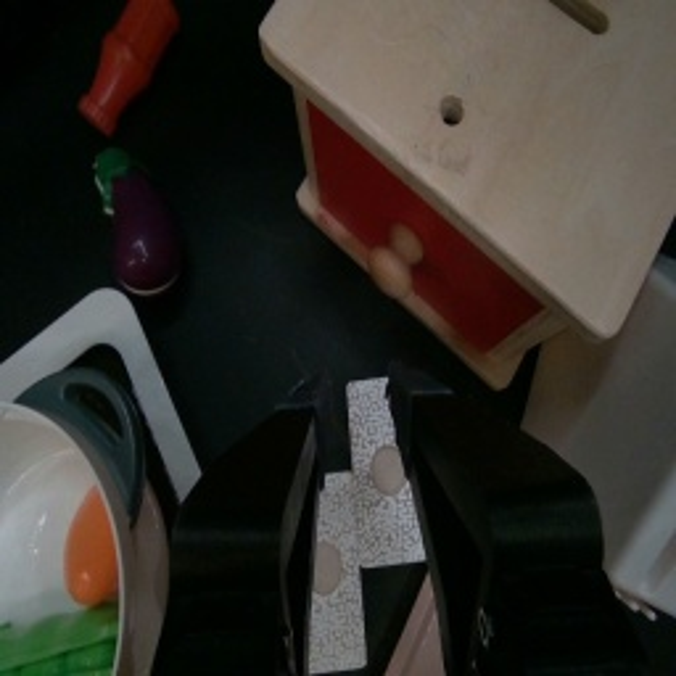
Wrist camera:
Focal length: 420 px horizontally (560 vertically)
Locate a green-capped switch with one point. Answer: There isn't a green-capped switch in this view.
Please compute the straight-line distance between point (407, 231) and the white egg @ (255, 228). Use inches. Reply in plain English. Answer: I can't tell, because I don't see any white egg.
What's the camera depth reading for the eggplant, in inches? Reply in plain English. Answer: 9.4 in, roughly.
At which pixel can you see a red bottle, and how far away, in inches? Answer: (128, 62), 10.6 in
